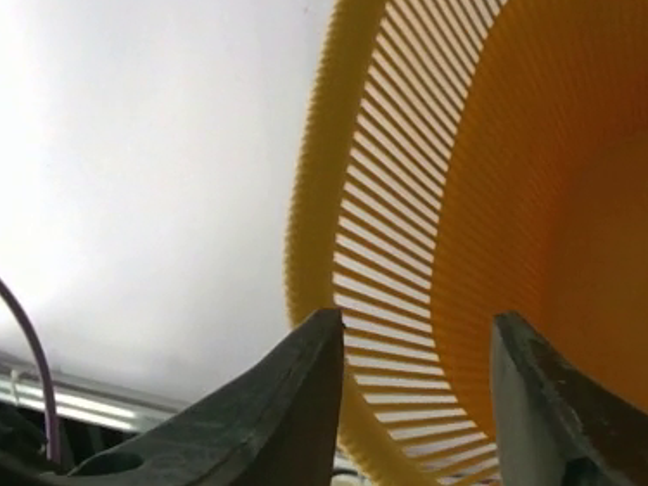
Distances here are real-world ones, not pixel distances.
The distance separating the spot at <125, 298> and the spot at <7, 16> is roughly 28.6cm.
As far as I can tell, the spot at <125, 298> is 79.6cm from the camera.
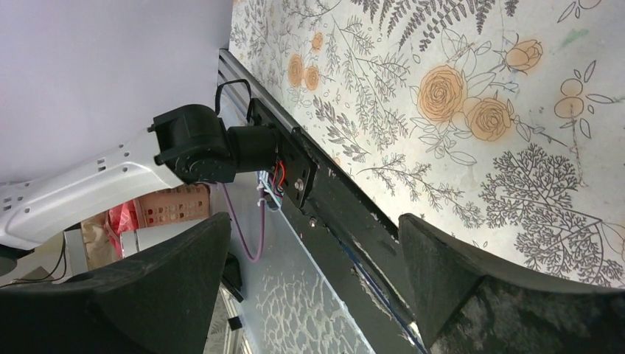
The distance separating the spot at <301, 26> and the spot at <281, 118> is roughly 12.0cm.
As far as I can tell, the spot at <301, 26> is 37.2cm from the camera.
